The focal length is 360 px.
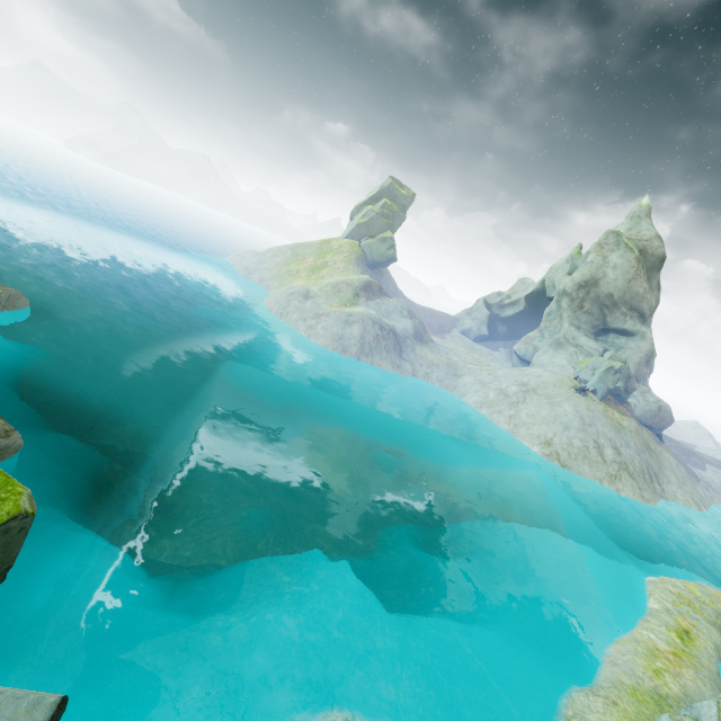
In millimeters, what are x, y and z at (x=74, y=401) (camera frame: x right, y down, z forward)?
(-20609, 2967, 26016)

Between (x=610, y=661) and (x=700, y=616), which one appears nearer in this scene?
(x=610, y=661)

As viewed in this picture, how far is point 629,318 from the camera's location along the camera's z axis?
4934cm

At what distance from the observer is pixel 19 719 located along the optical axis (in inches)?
91.6

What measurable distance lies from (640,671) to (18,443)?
23.8 m

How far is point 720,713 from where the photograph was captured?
1134cm

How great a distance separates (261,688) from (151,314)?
43517mm

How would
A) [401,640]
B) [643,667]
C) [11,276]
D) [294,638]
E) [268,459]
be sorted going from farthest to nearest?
[11,276] → [268,459] → [643,667] → [401,640] → [294,638]

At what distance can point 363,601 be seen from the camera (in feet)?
41.5

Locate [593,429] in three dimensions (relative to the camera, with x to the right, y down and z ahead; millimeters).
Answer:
(24098, 7177, 37344)

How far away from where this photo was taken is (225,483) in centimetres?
2314

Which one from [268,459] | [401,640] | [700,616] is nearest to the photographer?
[401,640]

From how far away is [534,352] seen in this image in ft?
175

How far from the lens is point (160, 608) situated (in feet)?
37.5

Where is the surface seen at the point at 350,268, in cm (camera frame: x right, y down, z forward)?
(-155, -1489, 5847)

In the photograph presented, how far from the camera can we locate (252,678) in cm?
936

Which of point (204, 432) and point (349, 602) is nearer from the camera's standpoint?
point (349, 602)

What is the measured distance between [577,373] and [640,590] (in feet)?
90.8

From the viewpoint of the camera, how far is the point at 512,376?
4406 cm

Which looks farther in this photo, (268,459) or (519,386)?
(519,386)

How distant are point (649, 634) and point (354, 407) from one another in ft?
79.4

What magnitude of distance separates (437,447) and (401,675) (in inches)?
927

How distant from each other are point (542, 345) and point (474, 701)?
4975 cm
